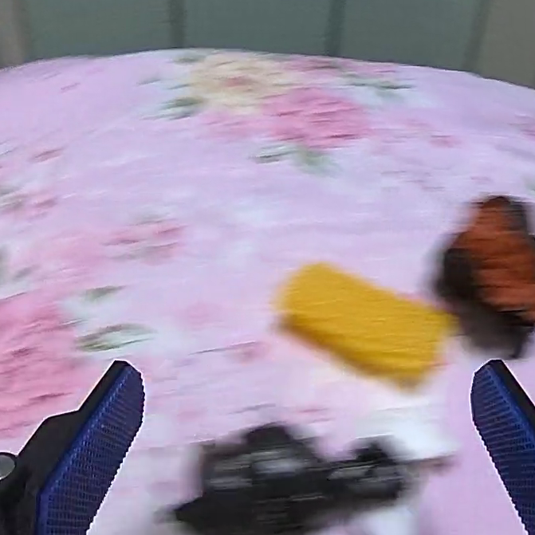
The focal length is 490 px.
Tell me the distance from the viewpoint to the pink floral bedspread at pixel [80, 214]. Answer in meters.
0.28 m.
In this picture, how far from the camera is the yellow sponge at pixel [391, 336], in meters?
0.21 m.
